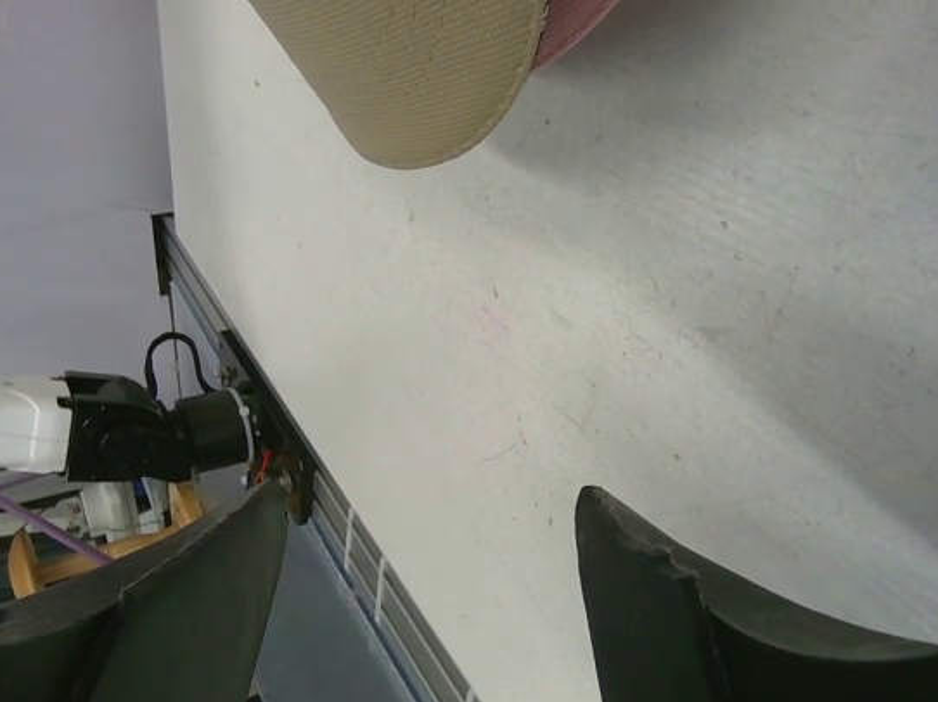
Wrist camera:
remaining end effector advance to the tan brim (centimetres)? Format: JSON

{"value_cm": 5.5}

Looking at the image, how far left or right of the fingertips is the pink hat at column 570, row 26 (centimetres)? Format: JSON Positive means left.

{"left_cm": -2.8}

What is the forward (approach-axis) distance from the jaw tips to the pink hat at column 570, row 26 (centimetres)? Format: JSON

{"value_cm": 6.1}

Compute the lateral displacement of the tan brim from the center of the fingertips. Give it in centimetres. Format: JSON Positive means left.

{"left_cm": 0.2}

